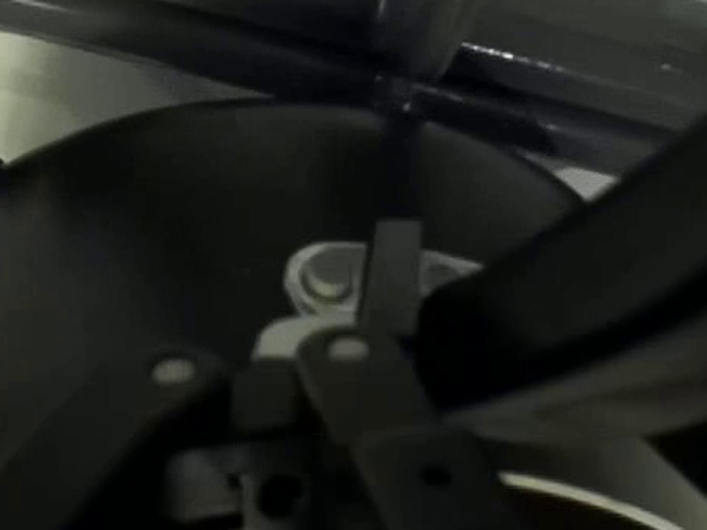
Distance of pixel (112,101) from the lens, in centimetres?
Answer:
About 28.5 cm.
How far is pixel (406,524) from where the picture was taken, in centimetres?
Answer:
About 9.4 cm.
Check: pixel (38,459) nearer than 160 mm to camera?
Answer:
Yes.
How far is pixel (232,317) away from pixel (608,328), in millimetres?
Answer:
About 76 mm.
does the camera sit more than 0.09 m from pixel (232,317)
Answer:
Yes.
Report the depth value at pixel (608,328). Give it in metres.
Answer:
About 0.107 m.
